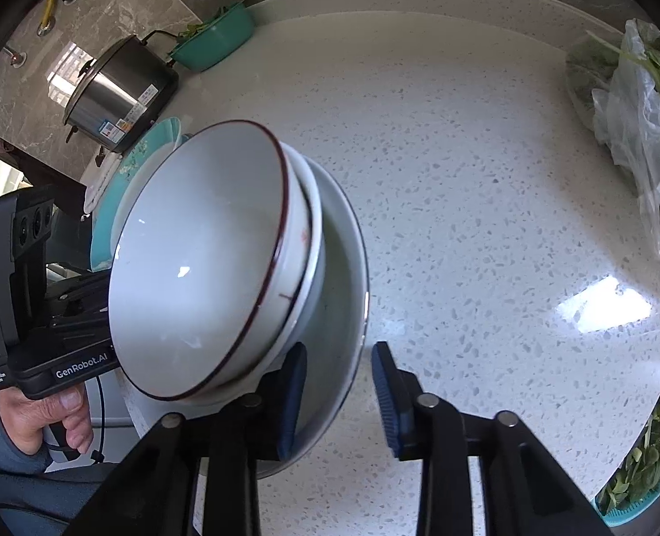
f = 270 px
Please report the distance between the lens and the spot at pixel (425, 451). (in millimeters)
It's about 56 mm away.
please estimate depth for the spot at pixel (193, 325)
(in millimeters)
Approximately 129 mm.
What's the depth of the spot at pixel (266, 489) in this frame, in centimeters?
12 cm or so.
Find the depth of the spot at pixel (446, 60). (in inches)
Depth: 7 in.
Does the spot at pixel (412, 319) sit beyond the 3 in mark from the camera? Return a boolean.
True
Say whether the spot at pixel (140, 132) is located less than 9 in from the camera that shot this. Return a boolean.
False
